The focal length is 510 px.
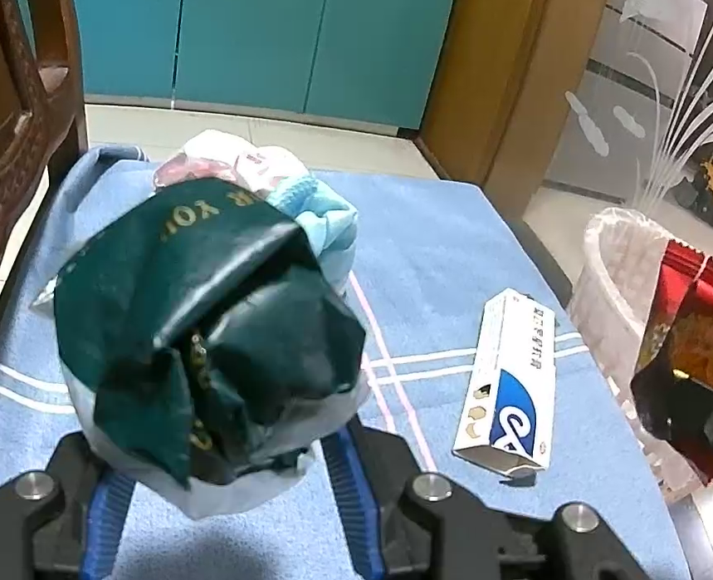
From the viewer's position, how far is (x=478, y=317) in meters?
0.362

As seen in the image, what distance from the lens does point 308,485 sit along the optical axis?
230mm

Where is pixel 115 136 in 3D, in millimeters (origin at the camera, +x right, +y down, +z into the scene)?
(-658, -431, 1263)

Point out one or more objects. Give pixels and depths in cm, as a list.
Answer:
- crumpled dark green bag (210, 328): 6.7 cm
- blue-towelled chair seat (434, 262): 39.9 cm

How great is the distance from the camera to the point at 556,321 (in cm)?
38.4

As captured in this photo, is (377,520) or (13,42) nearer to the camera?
(377,520)

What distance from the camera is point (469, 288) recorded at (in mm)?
385

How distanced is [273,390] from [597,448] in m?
0.296

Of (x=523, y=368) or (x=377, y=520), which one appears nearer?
(x=377, y=520)

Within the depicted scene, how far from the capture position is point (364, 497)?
0.267 ft

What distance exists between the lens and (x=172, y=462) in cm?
6.9

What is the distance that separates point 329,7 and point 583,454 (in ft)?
4.735

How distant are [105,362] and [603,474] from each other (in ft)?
1.010

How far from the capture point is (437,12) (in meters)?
1.455

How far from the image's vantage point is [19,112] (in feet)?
0.749

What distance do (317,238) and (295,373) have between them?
22.9 cm

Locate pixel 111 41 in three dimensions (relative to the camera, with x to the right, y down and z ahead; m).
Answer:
(-0.692, -0.741, 1.254)

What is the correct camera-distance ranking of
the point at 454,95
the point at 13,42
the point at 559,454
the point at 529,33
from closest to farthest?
the point at 13,42 → the point at 559,454 → the point at 529,33 → the point at 454,95
